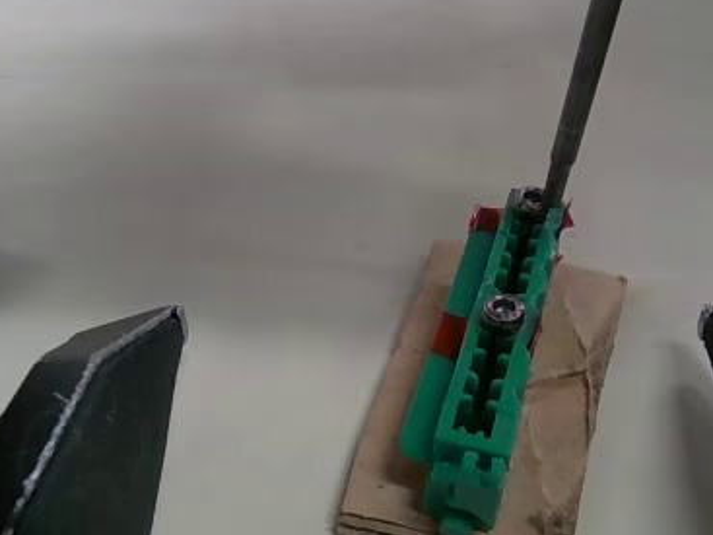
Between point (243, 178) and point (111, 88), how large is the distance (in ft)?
0.135

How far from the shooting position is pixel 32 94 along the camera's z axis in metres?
0.153

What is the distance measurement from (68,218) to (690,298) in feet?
0.324

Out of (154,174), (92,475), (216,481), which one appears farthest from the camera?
(154,174)

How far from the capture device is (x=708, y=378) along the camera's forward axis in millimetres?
101

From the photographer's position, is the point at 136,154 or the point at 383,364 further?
the point at 136,154

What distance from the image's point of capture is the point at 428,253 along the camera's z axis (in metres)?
0.120

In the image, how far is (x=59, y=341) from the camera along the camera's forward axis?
0.109 metres

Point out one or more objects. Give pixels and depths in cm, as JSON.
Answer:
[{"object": "green screw holder", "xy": [488, 370], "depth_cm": 9.1}]

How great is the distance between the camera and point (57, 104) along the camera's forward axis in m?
0.151

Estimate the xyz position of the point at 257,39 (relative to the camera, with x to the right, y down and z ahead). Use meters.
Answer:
(-0.021, -0.049, 0.166)

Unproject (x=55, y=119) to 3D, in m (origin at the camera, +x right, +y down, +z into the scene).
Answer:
(-0.057, -0.028, 0.147)

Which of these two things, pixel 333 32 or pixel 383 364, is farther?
pixel 333 32

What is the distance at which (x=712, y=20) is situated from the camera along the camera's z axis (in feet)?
0.555

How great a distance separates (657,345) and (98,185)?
9.4cm

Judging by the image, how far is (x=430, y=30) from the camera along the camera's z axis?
167 millimetres

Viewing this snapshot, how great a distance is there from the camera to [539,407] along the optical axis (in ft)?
0.306

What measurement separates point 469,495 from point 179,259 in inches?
2.39
